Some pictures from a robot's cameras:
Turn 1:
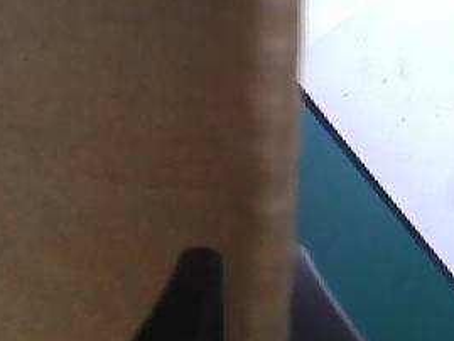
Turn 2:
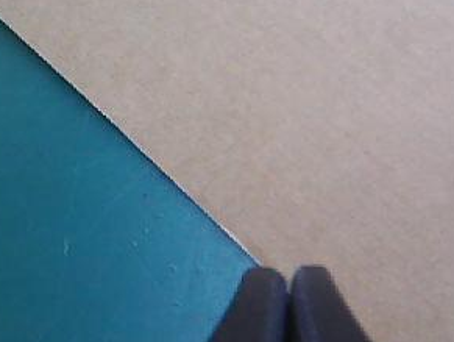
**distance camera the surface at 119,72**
25.3 cm

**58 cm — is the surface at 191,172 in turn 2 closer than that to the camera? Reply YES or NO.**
YES

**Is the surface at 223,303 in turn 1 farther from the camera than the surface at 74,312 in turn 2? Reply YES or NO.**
NO

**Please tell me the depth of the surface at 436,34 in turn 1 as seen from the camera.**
27.6 cm

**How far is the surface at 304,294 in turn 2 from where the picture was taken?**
10.7 cm

